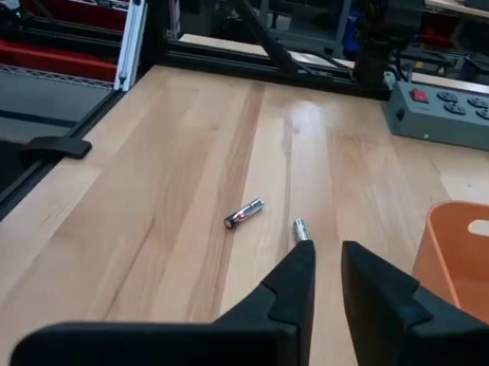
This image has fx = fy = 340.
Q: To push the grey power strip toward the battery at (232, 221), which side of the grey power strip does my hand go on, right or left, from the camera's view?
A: right
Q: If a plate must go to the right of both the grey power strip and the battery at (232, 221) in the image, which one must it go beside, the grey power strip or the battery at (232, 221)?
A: the grey power strip
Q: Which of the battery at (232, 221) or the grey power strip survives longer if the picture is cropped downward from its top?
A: the battery
